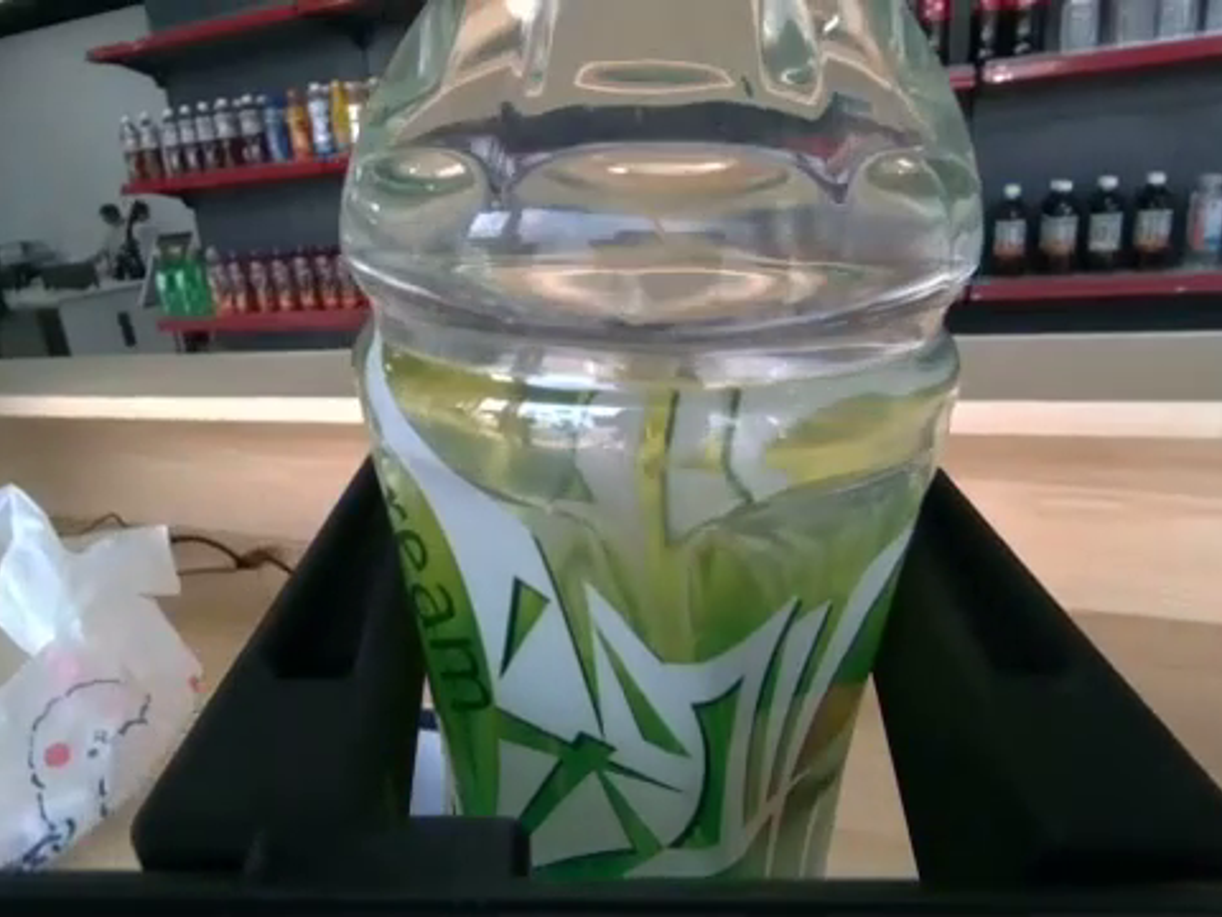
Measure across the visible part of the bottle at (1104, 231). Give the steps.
Physical span ≈ 17.3 cm
Edges: (1104, 177), (1104, 268)
Span in pixels = 268 - 177 = 91 px
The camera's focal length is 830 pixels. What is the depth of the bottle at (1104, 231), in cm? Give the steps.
Distance from the camera = focal length × physical span / span in pixels = 830 × 17.3 / 91 = 157.8 cm
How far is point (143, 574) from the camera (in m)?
0.538
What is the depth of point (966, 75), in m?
1.604
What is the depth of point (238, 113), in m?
2.055
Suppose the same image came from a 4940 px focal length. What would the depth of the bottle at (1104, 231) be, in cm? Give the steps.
Distance from the camera = focal length × physical span / span in pixels = 4940 × 17.3 / 91 = 939.1 cm
